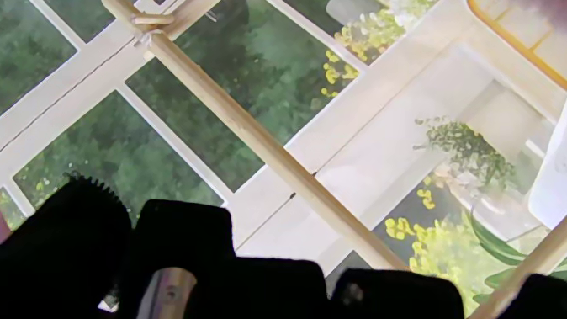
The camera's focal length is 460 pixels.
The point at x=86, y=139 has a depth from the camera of 55.2 centimeters.
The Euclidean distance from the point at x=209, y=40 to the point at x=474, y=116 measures 32.3 centimeters.
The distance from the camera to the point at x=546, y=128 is 54.7 centimeters.
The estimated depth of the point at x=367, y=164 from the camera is 53.1 centimeters.
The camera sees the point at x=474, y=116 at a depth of 54.7 centimeters.
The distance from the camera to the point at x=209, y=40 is 58.1 centimeters.
